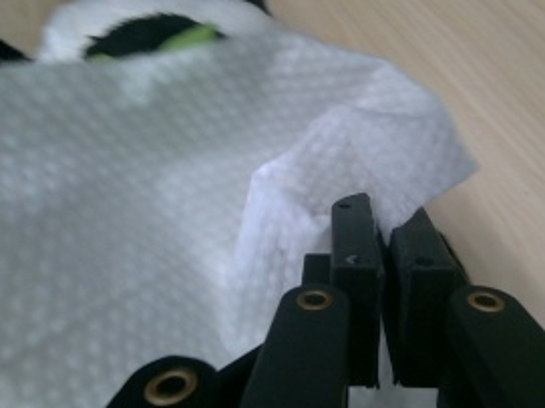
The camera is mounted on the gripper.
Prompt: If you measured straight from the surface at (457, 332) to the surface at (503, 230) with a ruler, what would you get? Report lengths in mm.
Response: Roughly 162 mm.

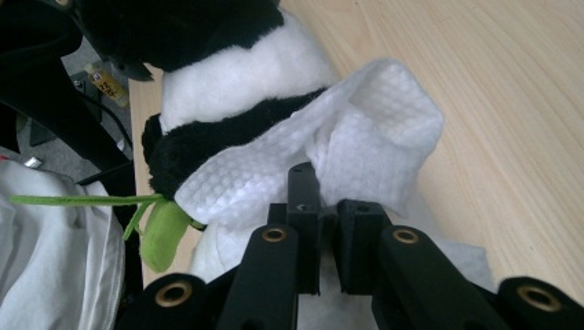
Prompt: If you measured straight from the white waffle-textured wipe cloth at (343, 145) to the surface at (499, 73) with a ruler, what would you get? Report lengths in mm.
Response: Roughly 237 mm.

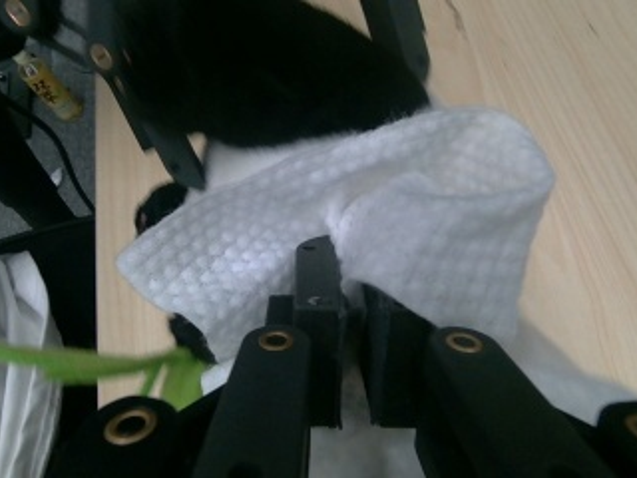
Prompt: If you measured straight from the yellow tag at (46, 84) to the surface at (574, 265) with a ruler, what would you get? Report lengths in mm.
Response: Roughly 1215 mm.

